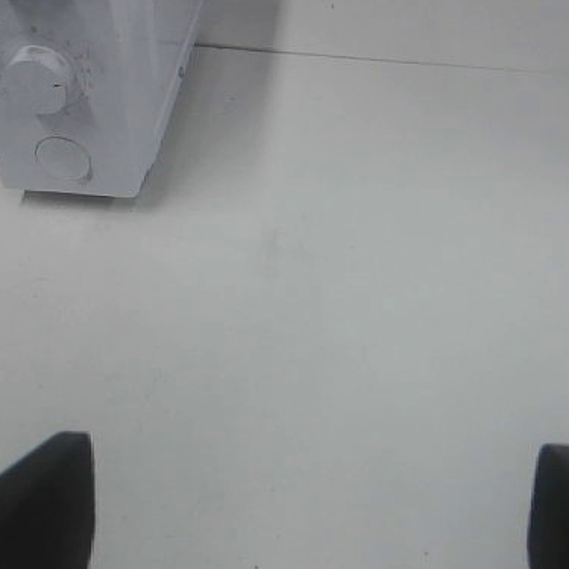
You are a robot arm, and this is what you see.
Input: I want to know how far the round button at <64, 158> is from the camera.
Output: Approx. 0.492 metres.
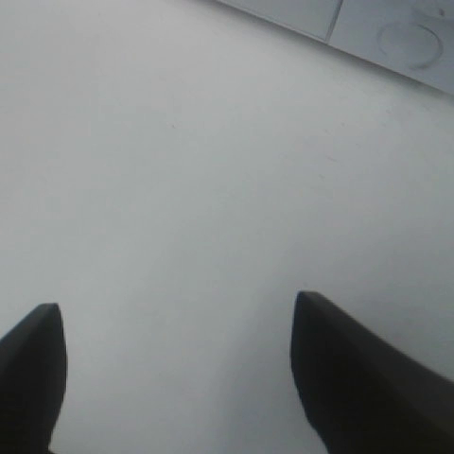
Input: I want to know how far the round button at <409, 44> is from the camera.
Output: Approx. 0.267 metres.
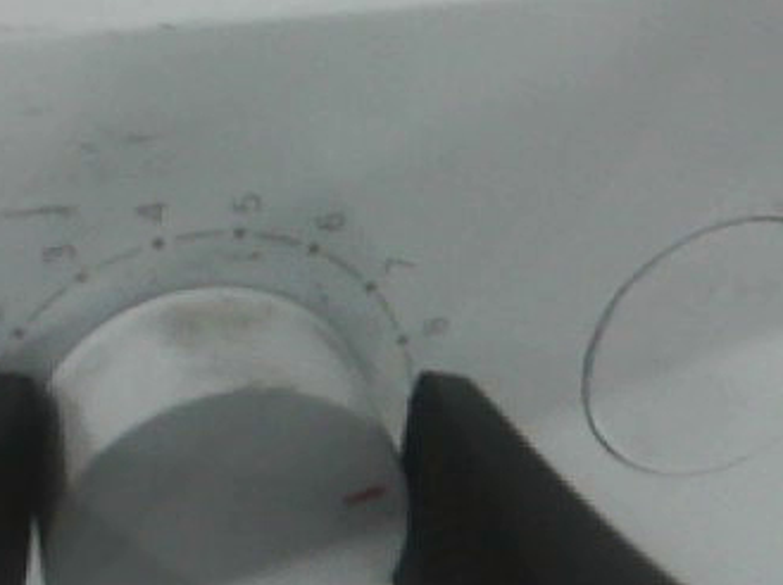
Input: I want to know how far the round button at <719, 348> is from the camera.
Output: Approx. 0.134 metres.
